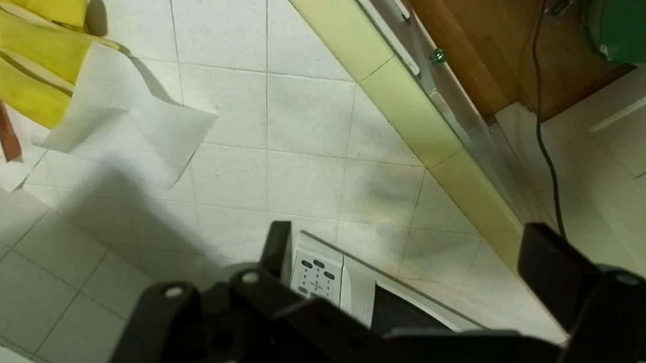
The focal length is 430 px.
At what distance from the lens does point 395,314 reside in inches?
25.21

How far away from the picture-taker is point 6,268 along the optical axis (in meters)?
0.596

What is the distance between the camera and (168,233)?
2.294 ft

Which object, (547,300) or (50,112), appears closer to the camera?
(547,300)

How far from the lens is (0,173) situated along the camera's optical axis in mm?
643

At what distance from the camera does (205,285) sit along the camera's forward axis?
0.768 meters

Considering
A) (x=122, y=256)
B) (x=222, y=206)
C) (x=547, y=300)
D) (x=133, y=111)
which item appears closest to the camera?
(x=547, y=300)

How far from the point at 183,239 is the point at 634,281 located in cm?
67.4

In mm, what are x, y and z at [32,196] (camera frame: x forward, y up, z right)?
(680, -24, -463)

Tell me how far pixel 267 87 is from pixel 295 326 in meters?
0.477

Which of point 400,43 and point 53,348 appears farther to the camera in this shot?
point 53,348

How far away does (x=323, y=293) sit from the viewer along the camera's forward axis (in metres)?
0.576

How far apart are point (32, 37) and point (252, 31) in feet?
0.817

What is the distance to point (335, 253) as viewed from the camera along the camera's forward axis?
0.653 metres

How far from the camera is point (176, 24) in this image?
50.3 cm

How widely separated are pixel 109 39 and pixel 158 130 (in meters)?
0.120

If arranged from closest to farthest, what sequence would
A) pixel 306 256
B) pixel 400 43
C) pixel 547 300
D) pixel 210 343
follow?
pixel 210 343
pixel 547 300
pixel 400 43
pixel 306 256

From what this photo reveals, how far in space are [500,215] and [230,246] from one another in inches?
16.69

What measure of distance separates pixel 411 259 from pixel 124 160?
0.461 meters

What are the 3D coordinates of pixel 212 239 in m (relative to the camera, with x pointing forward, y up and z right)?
(0.698, -0.095, -0.181)

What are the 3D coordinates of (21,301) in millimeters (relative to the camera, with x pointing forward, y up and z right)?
(589, -168, -419)

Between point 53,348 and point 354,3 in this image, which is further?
point 53,348

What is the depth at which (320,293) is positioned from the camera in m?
0.572
